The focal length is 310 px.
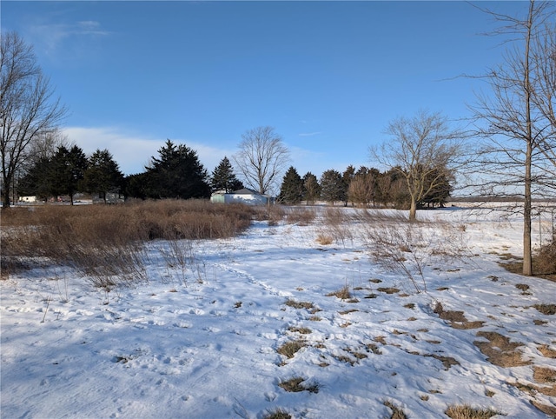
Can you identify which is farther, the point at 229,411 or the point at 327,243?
the point at 327,243

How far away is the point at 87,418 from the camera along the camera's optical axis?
7.84 ft

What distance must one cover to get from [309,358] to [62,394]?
233 centimetres

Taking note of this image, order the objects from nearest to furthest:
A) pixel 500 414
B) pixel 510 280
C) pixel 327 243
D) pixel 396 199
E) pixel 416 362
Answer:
pixel 500 414, pixel 416 362, pixel 510 280, pixel 327 243, pixel 396 199

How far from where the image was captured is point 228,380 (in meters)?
2.94

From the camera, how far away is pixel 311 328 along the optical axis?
13.9 ft

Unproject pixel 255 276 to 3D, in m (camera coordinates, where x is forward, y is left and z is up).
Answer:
(7.05, 0.50, -1.53)

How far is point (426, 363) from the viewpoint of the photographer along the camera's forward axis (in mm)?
3279

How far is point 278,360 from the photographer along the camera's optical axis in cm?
337

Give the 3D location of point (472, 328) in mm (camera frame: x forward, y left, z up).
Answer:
(4293, -2685, -1640)

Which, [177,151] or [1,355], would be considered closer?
[1,355]

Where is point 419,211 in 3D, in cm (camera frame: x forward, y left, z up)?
(3153, -1434, -22)

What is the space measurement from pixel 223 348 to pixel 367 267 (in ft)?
17.4

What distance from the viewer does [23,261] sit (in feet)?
25.5

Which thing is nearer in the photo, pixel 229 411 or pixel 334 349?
pixel 229 411

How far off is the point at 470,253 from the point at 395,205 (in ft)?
101

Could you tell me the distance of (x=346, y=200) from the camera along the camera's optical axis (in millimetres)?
61125

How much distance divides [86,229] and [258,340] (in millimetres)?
8384

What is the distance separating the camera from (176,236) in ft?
43.9

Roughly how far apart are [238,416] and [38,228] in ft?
35.6

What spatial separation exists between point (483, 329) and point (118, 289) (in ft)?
20.1

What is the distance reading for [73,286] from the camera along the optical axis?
6.19 metres

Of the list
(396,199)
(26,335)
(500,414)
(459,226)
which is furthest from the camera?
(396,199)
